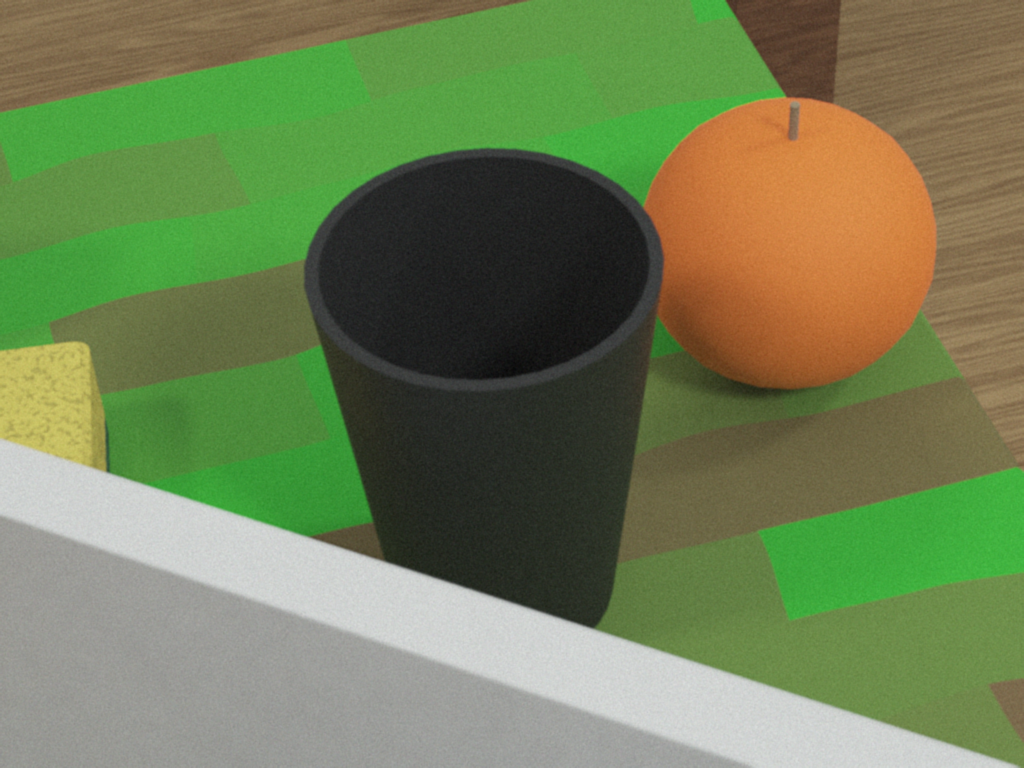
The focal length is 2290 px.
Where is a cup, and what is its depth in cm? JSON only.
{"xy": [488, 309], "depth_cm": 52.3}
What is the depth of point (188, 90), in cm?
68.4
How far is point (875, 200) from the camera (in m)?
0.544
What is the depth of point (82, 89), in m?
1.855
